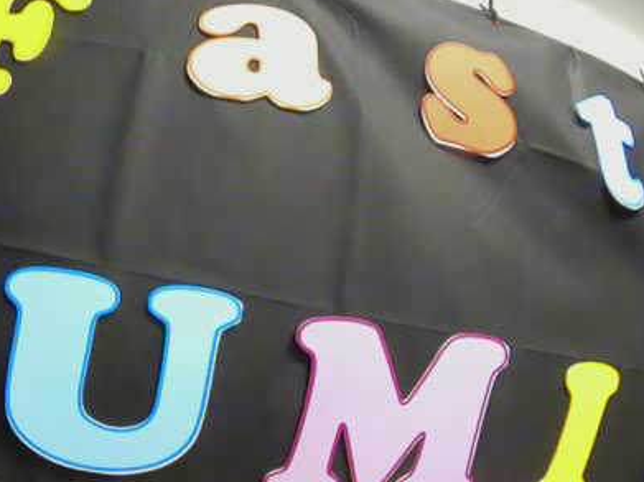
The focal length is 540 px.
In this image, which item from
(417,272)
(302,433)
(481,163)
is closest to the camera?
(302,433)

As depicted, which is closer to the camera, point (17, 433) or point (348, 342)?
point (17, 433)

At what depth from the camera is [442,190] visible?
0.87 m

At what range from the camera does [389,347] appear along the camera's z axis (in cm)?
76.8

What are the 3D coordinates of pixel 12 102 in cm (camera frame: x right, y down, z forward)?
(-45.7, -25.9, 69.0)

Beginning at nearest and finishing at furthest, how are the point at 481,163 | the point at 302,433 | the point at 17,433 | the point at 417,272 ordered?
1. the point at 17,433
2. the point at 302,433
3. the point at 417,272
4. the point at 481,163

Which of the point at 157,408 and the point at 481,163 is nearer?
the point at 157,408

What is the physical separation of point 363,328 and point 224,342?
0.670 ft

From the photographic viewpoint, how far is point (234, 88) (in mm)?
812

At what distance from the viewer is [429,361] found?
784 millimetres

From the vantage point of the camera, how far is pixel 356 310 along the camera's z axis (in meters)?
0.77

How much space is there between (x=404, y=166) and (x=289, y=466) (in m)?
0.54

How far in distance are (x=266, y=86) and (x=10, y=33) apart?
1.454 feet

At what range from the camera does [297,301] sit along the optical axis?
2.449 ft

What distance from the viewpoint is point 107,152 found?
2.364ft

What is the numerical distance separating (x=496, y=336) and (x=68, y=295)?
667 mm

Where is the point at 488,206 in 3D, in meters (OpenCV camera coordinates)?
(0.295, -0.068, 0.881)

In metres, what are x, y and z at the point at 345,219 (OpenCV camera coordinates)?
(0.036, -0.036, 0.801)

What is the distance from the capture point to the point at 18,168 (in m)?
0.67

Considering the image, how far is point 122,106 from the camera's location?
2.451 ft

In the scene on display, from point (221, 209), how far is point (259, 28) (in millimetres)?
389

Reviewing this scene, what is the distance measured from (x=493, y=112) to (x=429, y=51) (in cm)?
16.8

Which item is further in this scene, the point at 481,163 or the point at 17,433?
the point at 481,163
